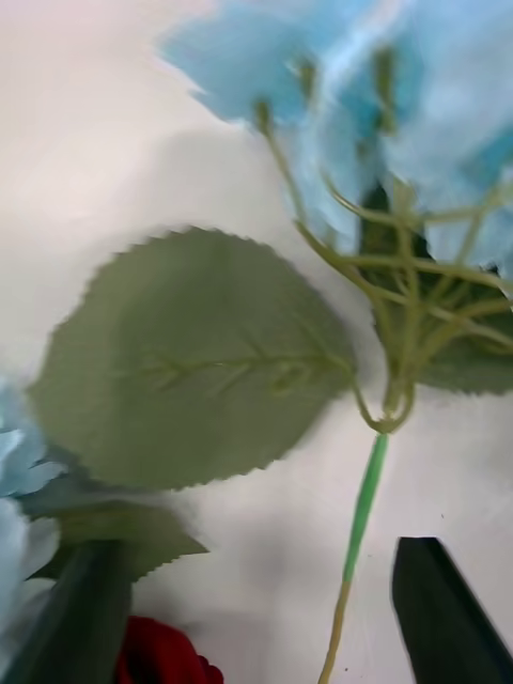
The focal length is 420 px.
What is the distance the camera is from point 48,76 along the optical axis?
14.8cm

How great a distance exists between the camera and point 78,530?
147 millimetres

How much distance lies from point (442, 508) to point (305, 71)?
15.5cm

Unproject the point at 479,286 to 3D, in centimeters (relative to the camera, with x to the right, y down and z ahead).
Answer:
(7.2, -1.8, 13.2)

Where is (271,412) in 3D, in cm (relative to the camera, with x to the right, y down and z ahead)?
(0.7, 2.4, 14.8)

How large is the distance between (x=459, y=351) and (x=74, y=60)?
16.6 centimetres

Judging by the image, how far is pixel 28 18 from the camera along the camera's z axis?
147 mm

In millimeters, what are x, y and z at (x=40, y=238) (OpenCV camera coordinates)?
(-77, -38, 152)

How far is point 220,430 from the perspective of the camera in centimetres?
15.0

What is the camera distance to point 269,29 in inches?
5.43

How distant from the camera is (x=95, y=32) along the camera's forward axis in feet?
0.476

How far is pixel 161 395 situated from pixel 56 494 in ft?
0.180

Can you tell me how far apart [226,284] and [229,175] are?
0.123ft

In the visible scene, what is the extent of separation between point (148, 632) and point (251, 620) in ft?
0.127

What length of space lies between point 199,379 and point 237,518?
5.3 centimetres

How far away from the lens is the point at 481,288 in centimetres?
13.2

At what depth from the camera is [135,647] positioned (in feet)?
0.458

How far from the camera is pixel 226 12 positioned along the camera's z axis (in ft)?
0.460
